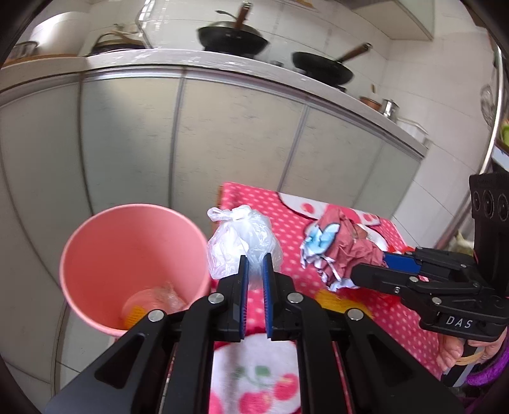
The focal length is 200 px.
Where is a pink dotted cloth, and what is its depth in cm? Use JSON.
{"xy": [398, 321], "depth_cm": 21.1}
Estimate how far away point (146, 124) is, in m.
0.490
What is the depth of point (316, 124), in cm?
58.4
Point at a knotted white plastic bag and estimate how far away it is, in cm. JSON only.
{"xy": [244, 231], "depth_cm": 12.8}
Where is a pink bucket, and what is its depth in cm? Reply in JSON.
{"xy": [129, 249], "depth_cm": 30.6}
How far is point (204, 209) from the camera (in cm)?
70.8
